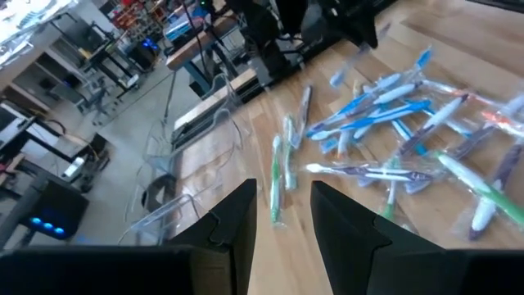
To be level with the toothbrush at (275, 200), the gripper must still advance 29.3 centimeters.
Aligning the fingers with the toothbrush at (275, 200), as seen in the wrist camera, takes a vertical move of 17.6 centimeters down.
